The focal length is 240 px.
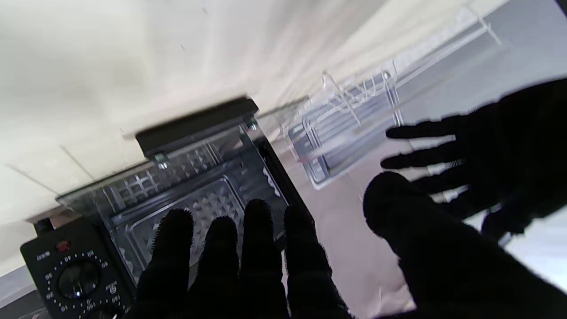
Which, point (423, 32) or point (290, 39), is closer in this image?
point (290, 39)

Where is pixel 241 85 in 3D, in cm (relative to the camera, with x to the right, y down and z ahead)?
(-4.0, -6.9, 22.6)

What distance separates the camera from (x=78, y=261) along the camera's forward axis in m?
0.248

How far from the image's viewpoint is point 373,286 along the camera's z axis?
2.367 feet

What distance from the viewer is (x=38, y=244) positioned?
0.239 metres

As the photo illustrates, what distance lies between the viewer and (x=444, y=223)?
67 mm

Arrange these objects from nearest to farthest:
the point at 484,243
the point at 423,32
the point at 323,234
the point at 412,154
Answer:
1. the point at 484,243
2. the point at 412,154
3. the point at 423,32
4. the point at 323,234

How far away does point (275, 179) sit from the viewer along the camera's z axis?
40.5cm

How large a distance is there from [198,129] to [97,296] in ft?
0.696

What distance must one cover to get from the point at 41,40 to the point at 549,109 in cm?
30.9

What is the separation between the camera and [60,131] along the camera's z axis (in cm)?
14.0

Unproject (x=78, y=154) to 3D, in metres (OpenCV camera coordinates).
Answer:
(-0.156, -0.004, 0.177)

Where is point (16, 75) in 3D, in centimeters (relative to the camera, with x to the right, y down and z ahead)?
(-10.8, -3.4, 9.1)

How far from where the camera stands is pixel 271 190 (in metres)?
0.405

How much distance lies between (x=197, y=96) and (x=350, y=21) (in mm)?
157

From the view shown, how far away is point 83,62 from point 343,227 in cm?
76.0

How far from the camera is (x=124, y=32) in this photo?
10.2 cm

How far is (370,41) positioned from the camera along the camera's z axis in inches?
12.79

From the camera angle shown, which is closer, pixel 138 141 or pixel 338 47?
pixel 138 141

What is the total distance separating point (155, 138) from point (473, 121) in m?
0.292

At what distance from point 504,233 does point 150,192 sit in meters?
0.357

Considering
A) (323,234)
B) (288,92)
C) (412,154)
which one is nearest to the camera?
(412,154)
